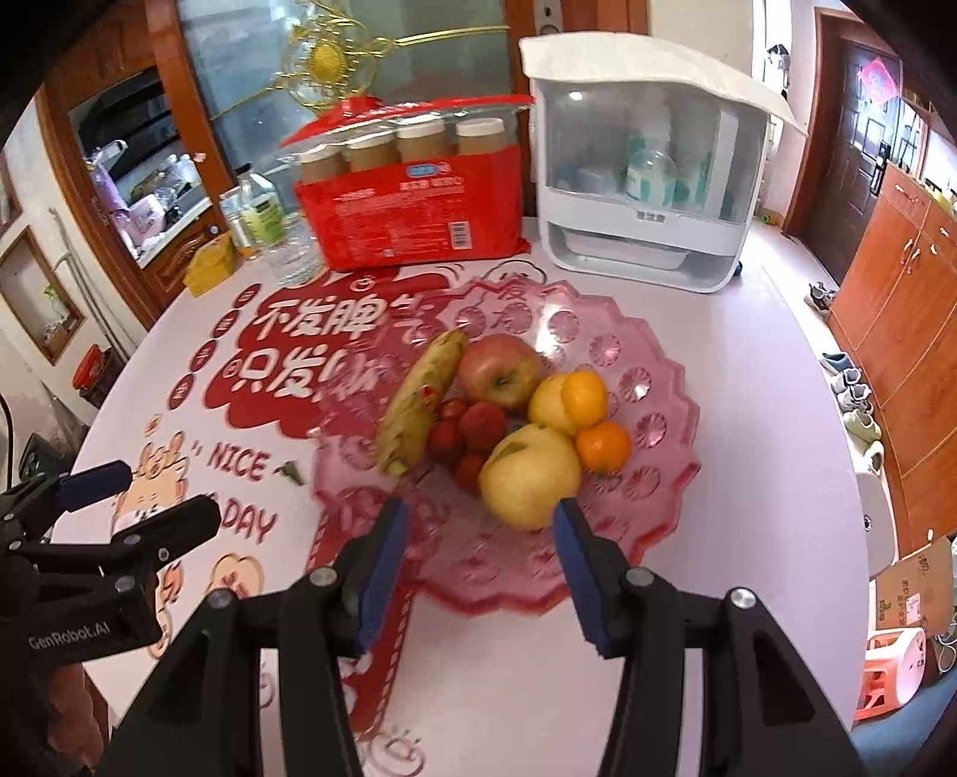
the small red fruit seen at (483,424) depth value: 26.6 cm.
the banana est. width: 3.3 cm.
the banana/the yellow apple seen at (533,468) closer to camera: The yellow apple.
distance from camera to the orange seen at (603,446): 23.2 cm.
